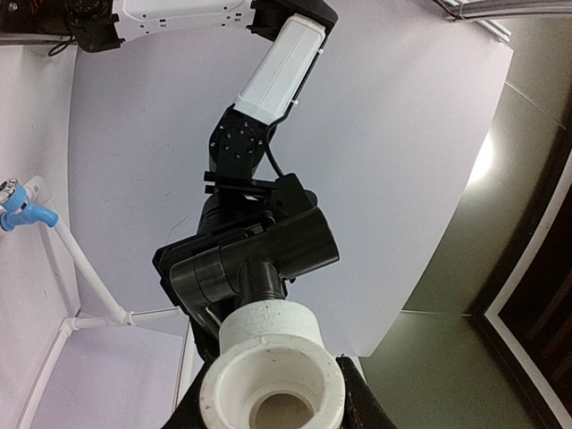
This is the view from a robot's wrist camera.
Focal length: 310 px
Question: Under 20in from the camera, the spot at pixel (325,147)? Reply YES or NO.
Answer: NO

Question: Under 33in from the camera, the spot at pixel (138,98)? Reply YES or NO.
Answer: YES

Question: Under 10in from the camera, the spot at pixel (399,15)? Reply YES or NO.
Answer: NO

